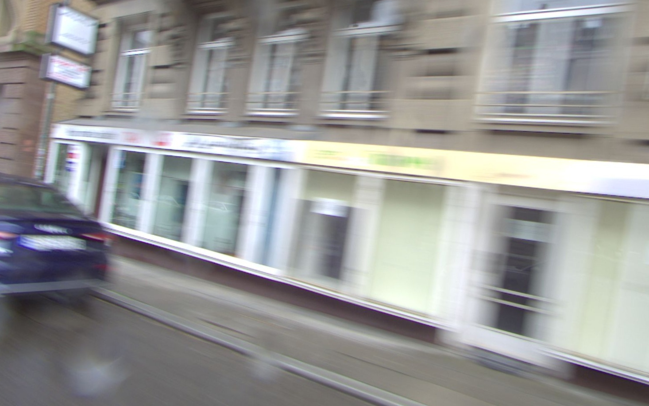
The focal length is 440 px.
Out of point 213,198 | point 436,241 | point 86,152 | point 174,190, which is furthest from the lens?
point 86,152

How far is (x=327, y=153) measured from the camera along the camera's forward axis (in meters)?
5.95

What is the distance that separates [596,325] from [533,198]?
4.96 ft

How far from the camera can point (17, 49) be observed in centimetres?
1226

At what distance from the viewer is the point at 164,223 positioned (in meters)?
8.47

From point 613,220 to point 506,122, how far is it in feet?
5.56

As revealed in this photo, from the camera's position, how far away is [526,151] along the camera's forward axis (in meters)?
4.91

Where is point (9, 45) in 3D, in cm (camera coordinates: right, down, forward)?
(-853, -410, 1275)

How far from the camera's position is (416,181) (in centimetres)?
523

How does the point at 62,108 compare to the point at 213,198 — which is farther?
the point at 62,108

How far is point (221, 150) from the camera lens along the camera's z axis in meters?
7.20

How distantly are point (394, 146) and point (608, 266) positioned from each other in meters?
2.88

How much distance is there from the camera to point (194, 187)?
8826 millimetres

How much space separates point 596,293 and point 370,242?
263cm

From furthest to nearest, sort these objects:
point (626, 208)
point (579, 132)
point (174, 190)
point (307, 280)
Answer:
point (174, 190) > point (307, 280) > point (579, 132) > point (626, 208)

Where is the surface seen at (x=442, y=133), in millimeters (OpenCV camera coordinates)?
(1495, -843, 5460)

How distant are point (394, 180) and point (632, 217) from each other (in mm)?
2564

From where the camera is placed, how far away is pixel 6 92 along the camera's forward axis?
13.6 metres

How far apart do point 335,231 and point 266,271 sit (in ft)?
4.31

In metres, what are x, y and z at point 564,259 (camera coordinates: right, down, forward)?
(2.71, 0.61, 4.73)

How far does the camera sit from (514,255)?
930 centimetres

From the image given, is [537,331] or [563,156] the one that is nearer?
[563,156]

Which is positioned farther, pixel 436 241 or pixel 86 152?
pixel 86 152
